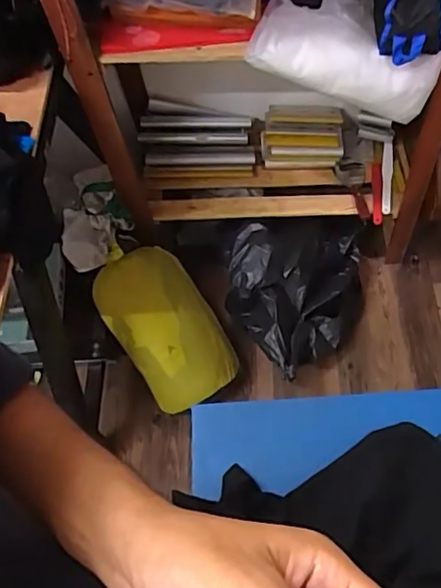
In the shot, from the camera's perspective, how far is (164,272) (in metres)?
1.451

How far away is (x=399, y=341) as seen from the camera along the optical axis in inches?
64.26

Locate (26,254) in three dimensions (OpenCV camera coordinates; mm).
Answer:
(-332, -70, 1007)

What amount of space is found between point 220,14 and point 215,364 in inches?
31.36

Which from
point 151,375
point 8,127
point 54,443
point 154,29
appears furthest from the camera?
point 151,375

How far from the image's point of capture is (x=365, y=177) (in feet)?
5.342

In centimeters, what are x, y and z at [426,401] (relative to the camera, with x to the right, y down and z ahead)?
(27.7, 14.4, 70.8)

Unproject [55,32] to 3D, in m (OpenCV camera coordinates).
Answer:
(-0.298, -0.481, 1.047)

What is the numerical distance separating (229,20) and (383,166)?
0.713m

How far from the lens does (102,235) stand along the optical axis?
5.052ft

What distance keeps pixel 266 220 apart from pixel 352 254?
0.937ft

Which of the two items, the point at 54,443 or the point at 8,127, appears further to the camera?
the point at 8,127

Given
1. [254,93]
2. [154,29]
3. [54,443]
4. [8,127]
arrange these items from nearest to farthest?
1. [54,443]
2. [8,127]
3. [154,29]
4. [254,93]

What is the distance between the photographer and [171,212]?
5.105 feet

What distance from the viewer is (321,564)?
8.81 inches

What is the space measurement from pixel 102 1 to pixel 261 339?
0.863 m

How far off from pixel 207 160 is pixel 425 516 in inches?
47.23

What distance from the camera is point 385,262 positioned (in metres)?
1.718

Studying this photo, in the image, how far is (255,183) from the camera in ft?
5.243

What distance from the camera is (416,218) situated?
150.2 cm

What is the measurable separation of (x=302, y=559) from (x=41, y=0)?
1035 mm

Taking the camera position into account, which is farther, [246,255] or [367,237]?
[367,237]
